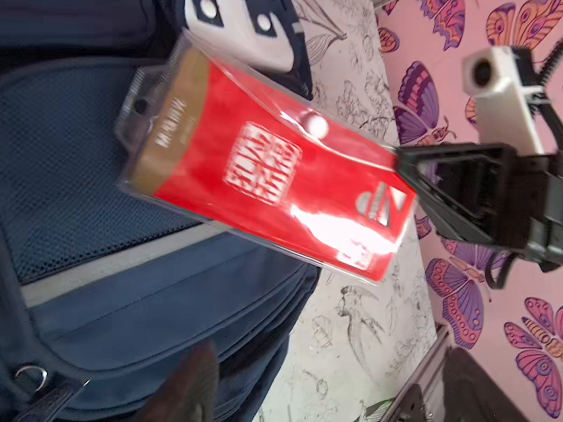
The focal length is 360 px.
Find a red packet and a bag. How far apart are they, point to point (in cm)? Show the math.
Red packet: pixel (241, 154), depth ≈ 19.1 cm
Bag: pixel (33, 294), depth ≈ 15.5 cm
Difference in the image plane ≈ 10.0 cm
Depth difference = 19.1 - 15.5 = 3.6 cm
Straight-line distance = sqrt(difference in the image plane^2 + depth difference^2) = sqrt(10.0^2 + 3.6^2) = 10.6 cm
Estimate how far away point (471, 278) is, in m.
0.77
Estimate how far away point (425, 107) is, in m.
0.81
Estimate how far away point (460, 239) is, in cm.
26.0
